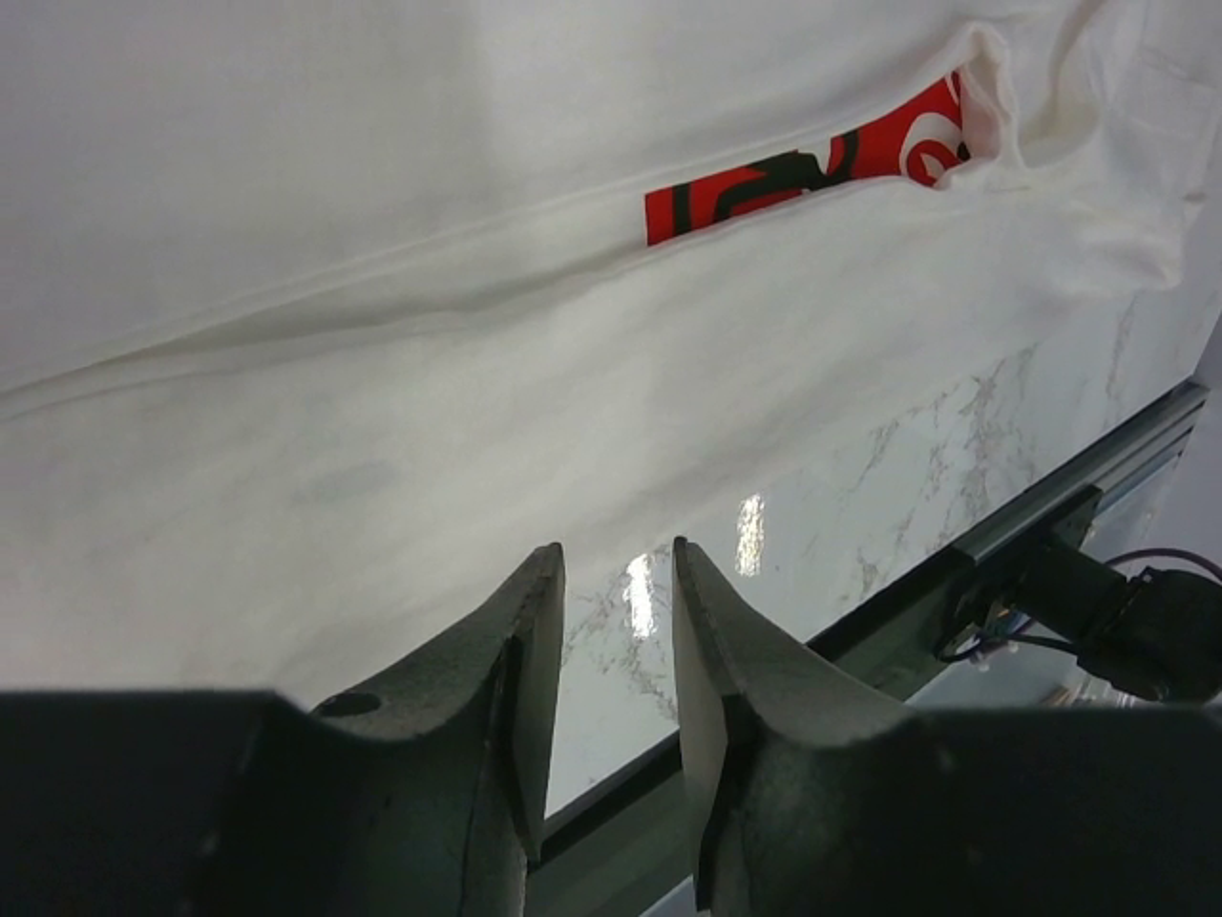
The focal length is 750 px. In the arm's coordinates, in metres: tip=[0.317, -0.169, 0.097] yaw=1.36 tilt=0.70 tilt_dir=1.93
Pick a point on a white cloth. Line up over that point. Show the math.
White cloth: at (468, 381)
Spot straight below the gripper: (434, 400)
Gap right in the image ≈ 0.011 m
Gap up in the image ≈ 0.003 m
Image right, in the arm's axes = (cos(yaw), sin(yaw)) = (cos(1.36), sin(1.36)) = (0.209, 0.978)
Image up, in the arm's axes = (-sin(yaw), cos(yaw)) = (-0.978, 0.209)
Move = gap right * image right + gap up * image up = 0.011 * (0.209, 0.978) + 0.003 * (-0.978, 0.209) = (-0.001, 0.011) m
New position = tip + move = (0.317, -0.169) + (-0.001, 0.011) = (0.316, -0.158) m
Length of the move = sqrt((-0.001)^2 + 0.011^2) = 0.011 m
Lined up before the move (within 0.02 m)? 0.011 < 0.02, so yes
